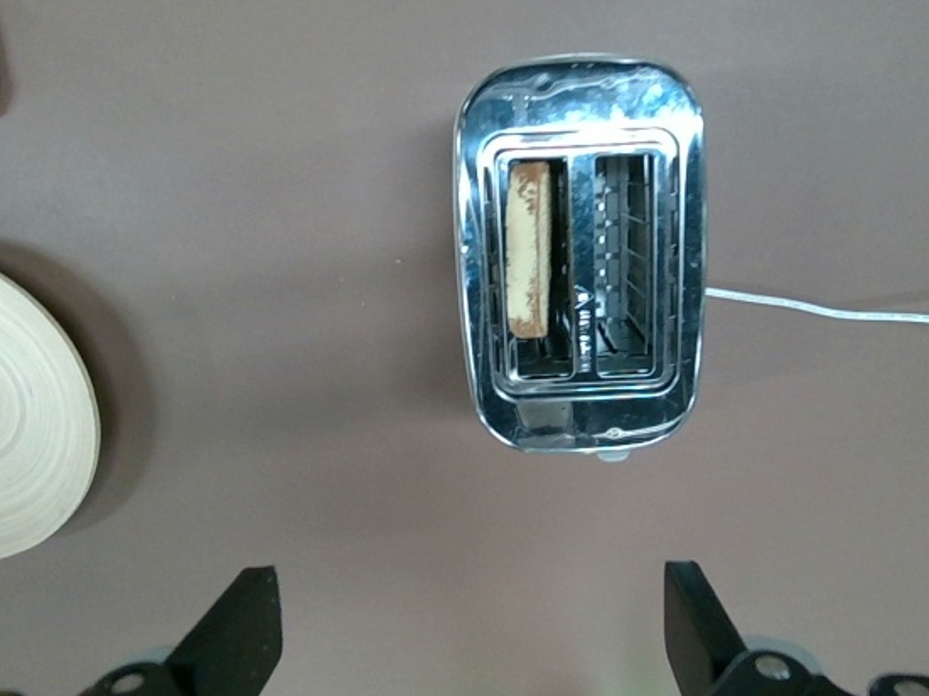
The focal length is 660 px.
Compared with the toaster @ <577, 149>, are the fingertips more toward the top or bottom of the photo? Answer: Bottom.
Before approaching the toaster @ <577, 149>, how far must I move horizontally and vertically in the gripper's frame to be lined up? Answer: Right by 0.049 metres; up by 0.145 metres.
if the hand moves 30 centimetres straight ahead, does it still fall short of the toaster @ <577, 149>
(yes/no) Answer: No.
